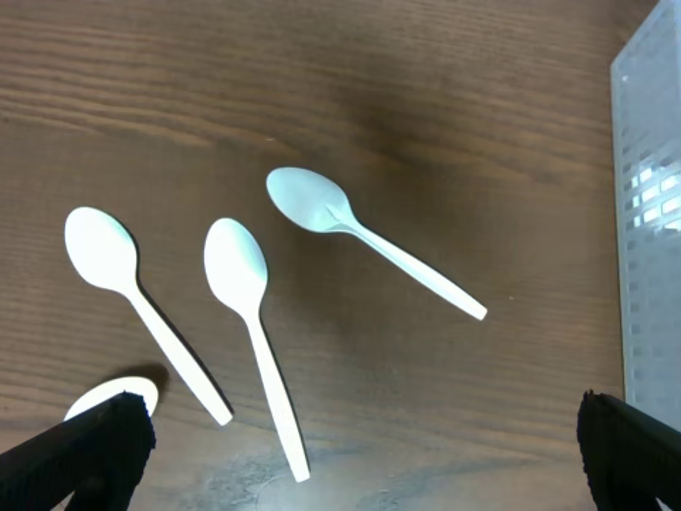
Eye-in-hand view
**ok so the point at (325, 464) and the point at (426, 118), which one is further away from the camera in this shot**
The point at (426, 118)

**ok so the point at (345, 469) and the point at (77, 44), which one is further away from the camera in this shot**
The point at (77, 44)

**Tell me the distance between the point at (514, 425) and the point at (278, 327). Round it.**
16 cm

